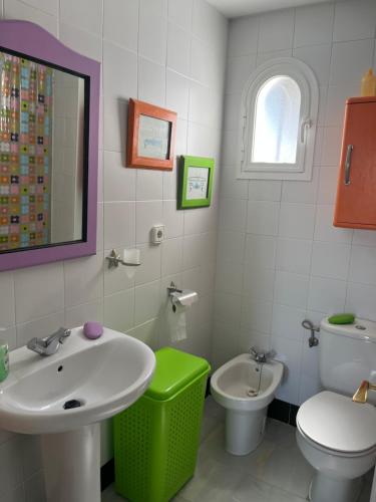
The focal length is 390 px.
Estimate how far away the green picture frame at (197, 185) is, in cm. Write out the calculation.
Opposite edges: (195, 156), (195, 208)
Real span ~ 29.5 cm
Span in the image = 208 - 156 = 52 px
Distance from the camera = focal length * real span / span in the image = 390 * 29.5 / 52 = 221.2 cm
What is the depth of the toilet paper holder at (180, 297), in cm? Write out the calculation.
Opposite edges: (173, 282), (173, 312)
Real span ~ 16.2 cm
Span in the image = 312 - 282 = 30 px
Distance from the camera = focal length * real span / span in the image = 390 * 16.2 / 30 = 210.6 cm
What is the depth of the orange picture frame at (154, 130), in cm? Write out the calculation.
Opposite edges: (150, 103), (150, 169)
Real span ~ 30.4 cm
Span in the image = 169 - 103 = 66 px
Distance from the camera = focal length * real span / span in the image = 390 * 30.4 / 66 = 179.6 cm
